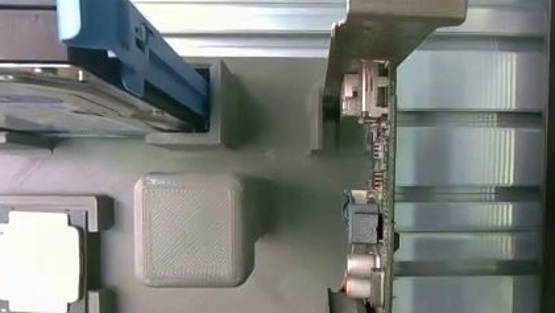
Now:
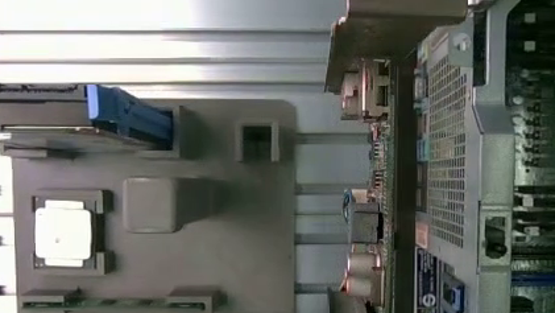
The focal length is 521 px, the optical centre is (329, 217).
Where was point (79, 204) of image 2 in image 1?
[62, 217]
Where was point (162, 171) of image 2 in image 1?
[194, 166]
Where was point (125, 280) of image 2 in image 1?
out of view
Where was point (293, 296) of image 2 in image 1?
out of view
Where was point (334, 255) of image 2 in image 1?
[443, 292]
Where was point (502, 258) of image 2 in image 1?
out of view
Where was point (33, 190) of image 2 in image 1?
out of view
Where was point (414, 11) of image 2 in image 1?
on the gripper
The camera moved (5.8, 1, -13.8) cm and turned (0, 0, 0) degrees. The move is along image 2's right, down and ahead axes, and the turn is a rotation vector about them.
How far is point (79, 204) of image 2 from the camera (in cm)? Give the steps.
Same point in image 1: (62, 217)
Lens distortion: small
With the camera's turn undone = (62, 217) rotated by (0, 0, 0) degrees = (62, 217)
Parallax in x = 62 − 79 = -17 px
Pixels from centre = 62 − 329 = -267 px
Depth = (focal length × move right − pixels from centre × move ahead) ÷ parallax = (521 × 5.8 − (-267) × (-13.8)) ÷ (-17) = (3021.8 − 3684.6) ÷ (-17) = -662.8 ÷ (-17) = 39.0 cm
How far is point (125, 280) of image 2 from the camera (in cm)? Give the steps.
Same point in image 1: out of view, so can't triangulate
Depth ≈ 40.9 cm
